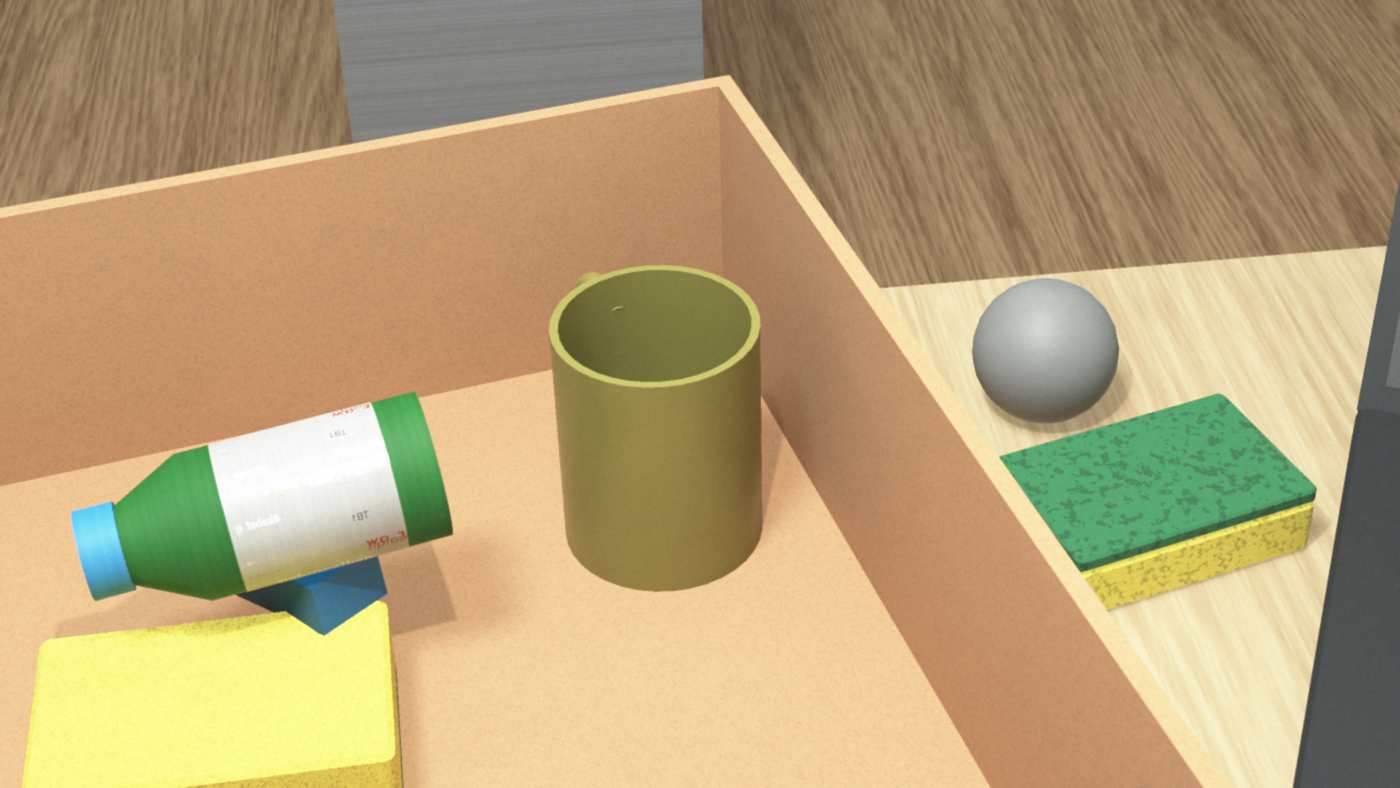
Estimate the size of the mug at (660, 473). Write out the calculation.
Real size ≈ 11.7 cm
Endpoints: (651, 266), (666, 591)
Size in pixels = √((666 − 651)² + (591 − 266)²) = 325 px
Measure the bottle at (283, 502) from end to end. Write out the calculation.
Real size ≈ 11.6 cm
Endpoints: (79, 557), (437, 461)
Size in pixels = √((437 − 79)² + (557 − 461)²) = 371 px
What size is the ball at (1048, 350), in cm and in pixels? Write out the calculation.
Real size ≈ 5.5 cm
Endpoints: (972, 350), (1118, 350)
Size in pixels = 1118 − 972 = 146 px
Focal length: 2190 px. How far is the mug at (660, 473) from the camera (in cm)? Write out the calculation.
Depth = focal length × real size / size in pixels = 2190 × 11.7 / 325 = 78.8 cm
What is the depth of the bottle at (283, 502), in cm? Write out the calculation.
Depth = focal length × real size / size in pixels = 2190 × 11.6 / 371 = 68.5 cm
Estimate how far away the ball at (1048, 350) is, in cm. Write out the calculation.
Depth = focal length × real size / size in pixels = 2190 × 5.5 / 146 = 82.5 cm
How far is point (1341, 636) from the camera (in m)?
0.75
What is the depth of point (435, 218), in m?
0.84
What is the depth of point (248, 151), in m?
2.32
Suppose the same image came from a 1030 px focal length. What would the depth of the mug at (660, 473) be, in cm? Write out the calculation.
Depth = focal length × real size / size in pixels = 1030 × 11.7 / 325 = 37.1 cm
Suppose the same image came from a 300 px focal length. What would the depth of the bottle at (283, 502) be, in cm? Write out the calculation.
Depth = focal length × real size / size in pixels = 300 × 11.6 / 371 = 9.4 cm
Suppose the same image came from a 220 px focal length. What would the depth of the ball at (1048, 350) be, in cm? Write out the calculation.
Depth = focal length × real size / size in pixels = 220 × 5.5 / 146 = 8.3 cm
